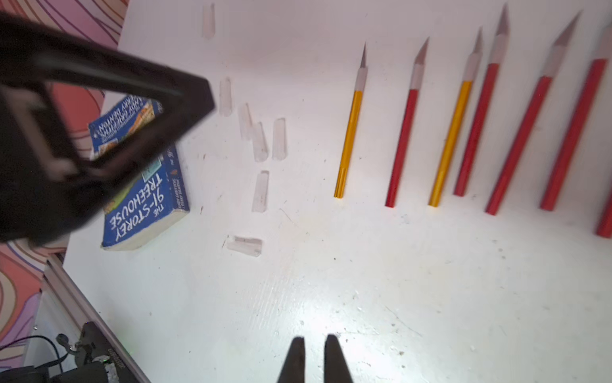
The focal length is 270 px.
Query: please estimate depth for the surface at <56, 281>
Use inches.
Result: 20.9 inches
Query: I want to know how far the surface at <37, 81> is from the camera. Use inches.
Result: 3.8 inches
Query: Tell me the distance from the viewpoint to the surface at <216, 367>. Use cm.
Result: 30.8 centimetres
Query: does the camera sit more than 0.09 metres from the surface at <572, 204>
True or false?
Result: true
